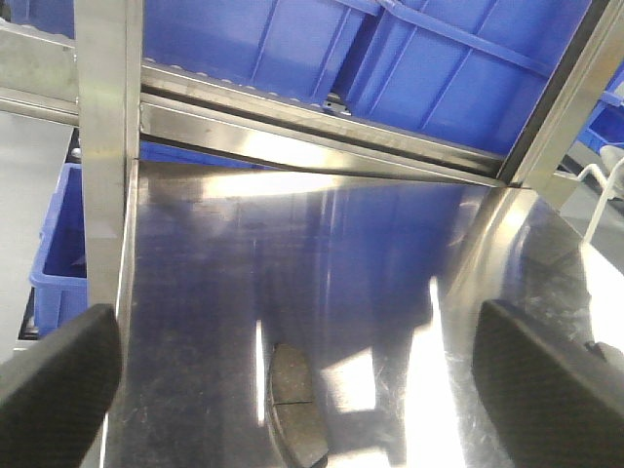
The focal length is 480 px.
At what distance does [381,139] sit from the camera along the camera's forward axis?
72.1 centimetres

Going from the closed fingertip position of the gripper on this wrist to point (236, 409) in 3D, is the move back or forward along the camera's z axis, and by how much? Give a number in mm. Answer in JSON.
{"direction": "forward", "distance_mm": 231}

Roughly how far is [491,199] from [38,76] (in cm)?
62.2

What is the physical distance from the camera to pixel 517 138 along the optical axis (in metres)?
0.76

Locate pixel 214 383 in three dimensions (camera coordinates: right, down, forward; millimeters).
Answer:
(-65, 129, 364)

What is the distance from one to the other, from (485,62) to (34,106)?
62.2 centimetres

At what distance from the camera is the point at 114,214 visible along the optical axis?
2.051 feet

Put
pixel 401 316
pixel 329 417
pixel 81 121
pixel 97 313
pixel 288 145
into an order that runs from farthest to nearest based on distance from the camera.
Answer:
pixel 288 145, pixel 81 121, pixel 401 316, pixel 329 417, pixel 97 313

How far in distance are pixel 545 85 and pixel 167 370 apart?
652 mm

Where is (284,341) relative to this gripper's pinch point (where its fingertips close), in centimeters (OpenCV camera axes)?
(-1.4, 8.0, 29.1)

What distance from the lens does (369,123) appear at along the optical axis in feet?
2.33

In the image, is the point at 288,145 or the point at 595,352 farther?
the point at 288,145

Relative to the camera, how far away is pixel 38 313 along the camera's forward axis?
855 millimetres

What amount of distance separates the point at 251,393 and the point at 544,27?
67.0cm

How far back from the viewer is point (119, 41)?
502 mm

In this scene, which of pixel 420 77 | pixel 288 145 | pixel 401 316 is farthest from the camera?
pixel 420 77

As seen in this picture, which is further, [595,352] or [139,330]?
[595,352]

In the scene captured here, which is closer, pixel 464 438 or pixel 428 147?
pixel 464 438

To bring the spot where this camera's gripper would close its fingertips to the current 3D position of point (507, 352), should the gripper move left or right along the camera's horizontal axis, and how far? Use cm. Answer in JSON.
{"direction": "right", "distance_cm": 4.4}

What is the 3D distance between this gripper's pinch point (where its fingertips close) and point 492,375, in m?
0.04

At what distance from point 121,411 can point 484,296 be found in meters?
0.38

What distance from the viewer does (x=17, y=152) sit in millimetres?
1590

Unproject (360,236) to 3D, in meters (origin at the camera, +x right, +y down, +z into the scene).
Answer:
(0.071, 0.028, 0.567)

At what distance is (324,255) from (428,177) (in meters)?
0.30

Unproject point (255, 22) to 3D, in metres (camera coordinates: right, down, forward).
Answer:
(-0.061, -0.262, 0.665)

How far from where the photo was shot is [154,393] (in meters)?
0.35

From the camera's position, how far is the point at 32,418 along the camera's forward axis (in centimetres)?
8.0
